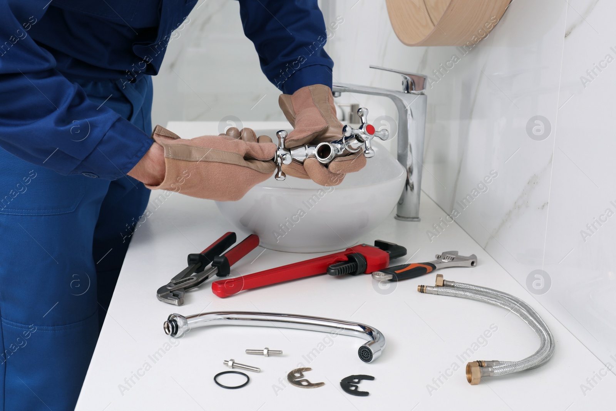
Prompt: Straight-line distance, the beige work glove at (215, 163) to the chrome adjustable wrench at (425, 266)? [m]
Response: Straight line: 0.343 m.

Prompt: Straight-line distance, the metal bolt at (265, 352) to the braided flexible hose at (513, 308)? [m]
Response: Straight line: 0.342 m.

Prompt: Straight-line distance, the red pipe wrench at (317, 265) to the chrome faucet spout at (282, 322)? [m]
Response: Straight line: 0.167 m.

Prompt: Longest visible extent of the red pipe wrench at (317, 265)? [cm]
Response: I make the red pipe wrench at (317, 265) about 28.9 cm.

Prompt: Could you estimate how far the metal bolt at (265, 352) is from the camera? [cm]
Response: 89.9 cm.

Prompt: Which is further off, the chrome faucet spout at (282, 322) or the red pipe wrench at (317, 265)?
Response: The red pipe wrench is further away.

